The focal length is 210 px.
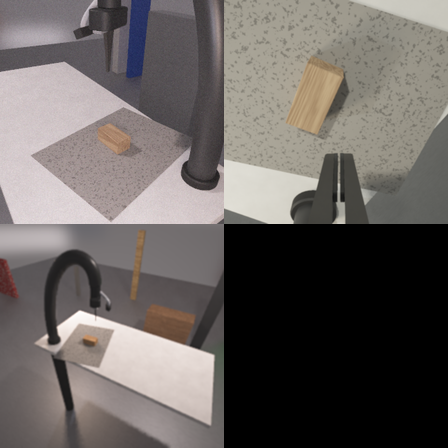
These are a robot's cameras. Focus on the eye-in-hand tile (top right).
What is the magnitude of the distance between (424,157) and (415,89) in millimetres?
1320

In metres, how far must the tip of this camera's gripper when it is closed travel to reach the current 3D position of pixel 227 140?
0.306

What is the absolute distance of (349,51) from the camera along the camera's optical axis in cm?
27.9

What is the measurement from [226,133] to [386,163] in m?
0.274

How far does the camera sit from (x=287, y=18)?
0.861 ft

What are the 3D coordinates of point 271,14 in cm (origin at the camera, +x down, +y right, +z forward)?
(-12.2, -8.0, 26.1)

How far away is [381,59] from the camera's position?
11.16 inches

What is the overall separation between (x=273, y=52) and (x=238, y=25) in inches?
2.07

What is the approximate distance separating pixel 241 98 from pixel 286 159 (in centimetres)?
12.8

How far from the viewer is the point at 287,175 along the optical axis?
15.01 inches

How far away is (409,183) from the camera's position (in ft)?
5.178

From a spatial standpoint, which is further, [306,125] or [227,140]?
[227,140]

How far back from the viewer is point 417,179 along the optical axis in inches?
61.26

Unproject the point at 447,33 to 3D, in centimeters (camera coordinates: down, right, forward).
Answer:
(-10.1, 14.4, 26.7)

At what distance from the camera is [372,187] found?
0.390 m

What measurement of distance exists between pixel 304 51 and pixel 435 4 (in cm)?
17.4

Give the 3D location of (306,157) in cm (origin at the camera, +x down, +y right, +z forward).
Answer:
(7.9, -5.1, 36.0)

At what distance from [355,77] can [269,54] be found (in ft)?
0.400

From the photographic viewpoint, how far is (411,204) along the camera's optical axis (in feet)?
5.505

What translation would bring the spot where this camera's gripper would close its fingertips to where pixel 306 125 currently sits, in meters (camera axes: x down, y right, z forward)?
(-0.003, -0.042, 0.181)

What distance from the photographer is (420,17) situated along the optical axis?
0.855ft
